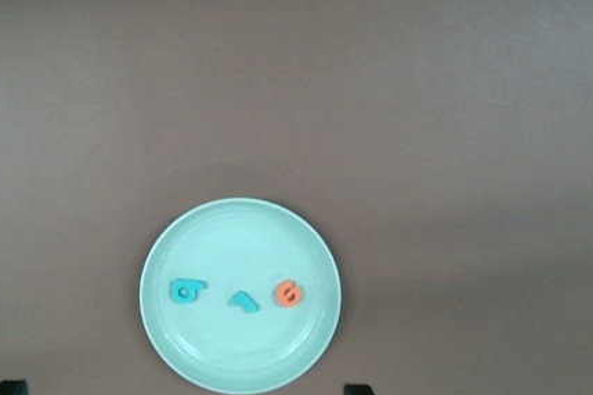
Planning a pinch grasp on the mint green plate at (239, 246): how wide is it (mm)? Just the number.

200

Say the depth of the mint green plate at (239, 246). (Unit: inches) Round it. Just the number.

22

